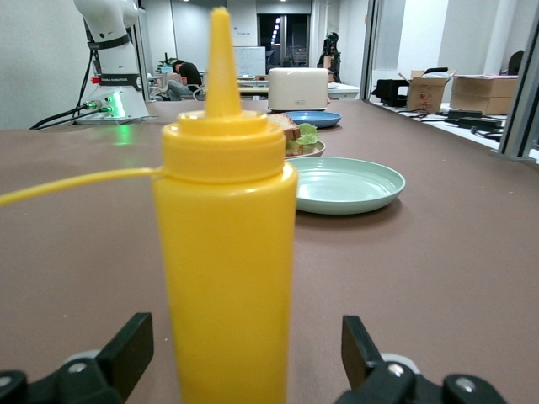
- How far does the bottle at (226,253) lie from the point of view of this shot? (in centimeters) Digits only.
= 9.2
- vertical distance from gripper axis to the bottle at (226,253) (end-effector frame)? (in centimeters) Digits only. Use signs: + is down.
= -5.4
